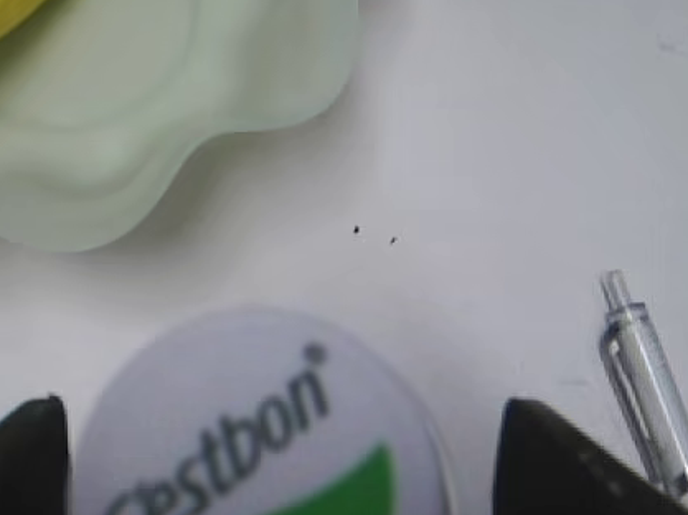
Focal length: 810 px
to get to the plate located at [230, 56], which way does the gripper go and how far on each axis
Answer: Left: 14 mm, then up: 34 mm, then forward: 180 mm.
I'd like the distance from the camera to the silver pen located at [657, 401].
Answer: 236 mm.
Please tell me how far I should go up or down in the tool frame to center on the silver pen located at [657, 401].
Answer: Down: 53 mm.
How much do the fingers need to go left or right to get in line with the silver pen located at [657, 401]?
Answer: Right: 111 mm.
